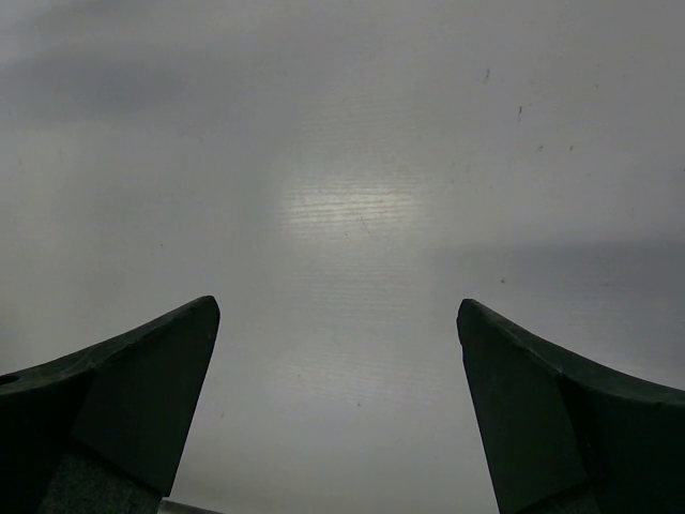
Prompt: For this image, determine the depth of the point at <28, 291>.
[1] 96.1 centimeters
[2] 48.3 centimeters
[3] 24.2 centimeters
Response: [2]

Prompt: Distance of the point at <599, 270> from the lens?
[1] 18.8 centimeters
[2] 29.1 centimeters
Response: [2]

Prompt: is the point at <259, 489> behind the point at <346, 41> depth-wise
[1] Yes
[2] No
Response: [1]

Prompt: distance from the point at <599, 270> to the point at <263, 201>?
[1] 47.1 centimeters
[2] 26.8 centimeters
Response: [2]

